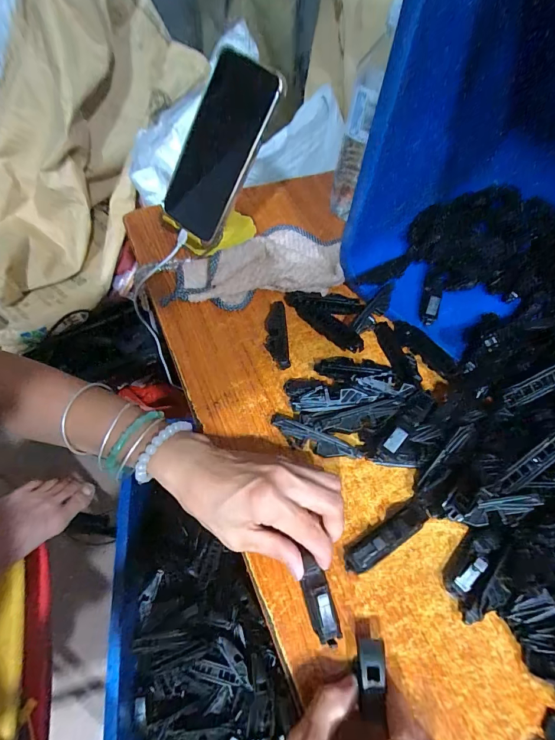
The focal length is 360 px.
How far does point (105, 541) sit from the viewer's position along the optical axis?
788 millimetres

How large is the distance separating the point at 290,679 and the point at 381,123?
41.6 cm

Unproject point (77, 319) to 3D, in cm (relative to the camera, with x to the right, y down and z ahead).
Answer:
(-36.6, -9.2, 65.3)

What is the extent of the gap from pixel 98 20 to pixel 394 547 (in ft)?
2.748

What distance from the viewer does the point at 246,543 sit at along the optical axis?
0.801 feet

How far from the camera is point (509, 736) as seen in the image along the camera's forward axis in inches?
8.99

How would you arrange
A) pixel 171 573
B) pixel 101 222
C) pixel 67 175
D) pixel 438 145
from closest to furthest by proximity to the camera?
pixel 438 145, pixel 171 573, pixel 67 175, pixel 101 222

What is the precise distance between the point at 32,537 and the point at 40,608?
0.134m

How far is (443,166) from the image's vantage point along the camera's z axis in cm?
42.4

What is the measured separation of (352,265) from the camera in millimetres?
396

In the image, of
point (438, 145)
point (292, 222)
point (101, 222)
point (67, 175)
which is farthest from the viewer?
point (101, 222)

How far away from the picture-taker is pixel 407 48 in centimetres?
24.9

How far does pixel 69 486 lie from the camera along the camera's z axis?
0.482 metres

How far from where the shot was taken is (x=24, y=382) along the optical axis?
287 millimetres

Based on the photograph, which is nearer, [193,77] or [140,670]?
[140,670]

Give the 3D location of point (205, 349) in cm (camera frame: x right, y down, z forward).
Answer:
(-7.4, -2.1, 36.8)

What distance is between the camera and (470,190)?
495 millimetres

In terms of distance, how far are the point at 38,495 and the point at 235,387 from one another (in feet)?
1.061

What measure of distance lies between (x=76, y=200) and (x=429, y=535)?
2.699ft

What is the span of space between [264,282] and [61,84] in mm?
556

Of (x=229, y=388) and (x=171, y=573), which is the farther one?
(x=171, y=573)

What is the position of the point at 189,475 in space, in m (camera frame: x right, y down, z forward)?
(-0.063, 0.075, 0.254)
